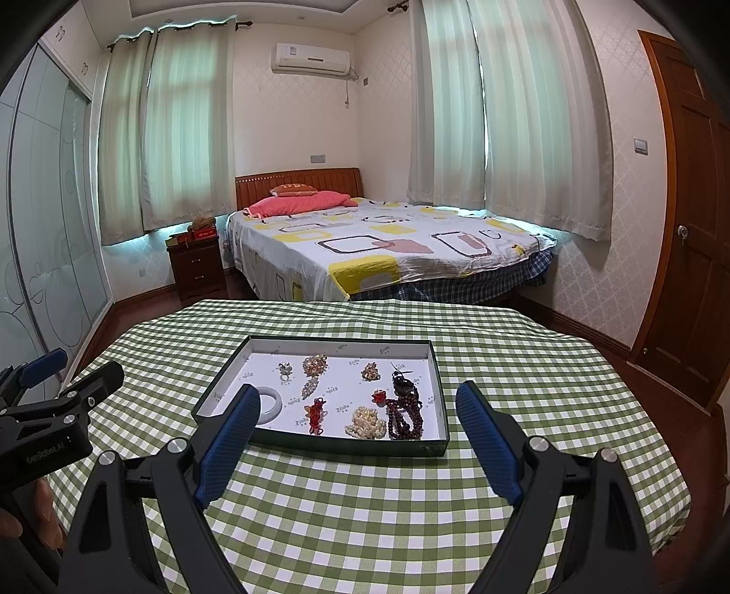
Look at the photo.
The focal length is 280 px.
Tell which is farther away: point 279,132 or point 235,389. point 279,132
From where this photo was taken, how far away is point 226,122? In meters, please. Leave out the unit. 1.85
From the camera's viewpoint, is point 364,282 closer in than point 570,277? Yes
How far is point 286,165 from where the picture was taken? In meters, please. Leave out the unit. 2.48
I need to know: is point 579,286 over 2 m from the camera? No
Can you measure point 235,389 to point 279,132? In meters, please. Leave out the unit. 2.76
